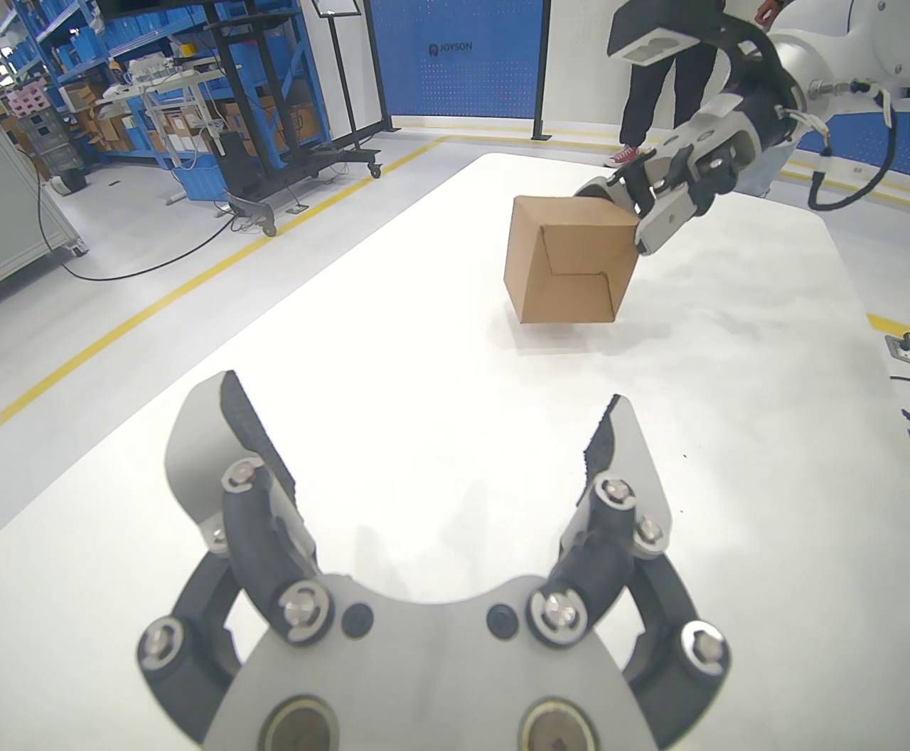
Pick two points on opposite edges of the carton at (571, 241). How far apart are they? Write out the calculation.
Real size ≈ 10.6 cm
Opposite edges: (570, 322), (573, 196)
Size in pixels = sqrt((573 - 570)^2 + (322 - 196)^2) = 126 px
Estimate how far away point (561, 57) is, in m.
2.33
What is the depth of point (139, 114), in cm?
267.3
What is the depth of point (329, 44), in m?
2.51
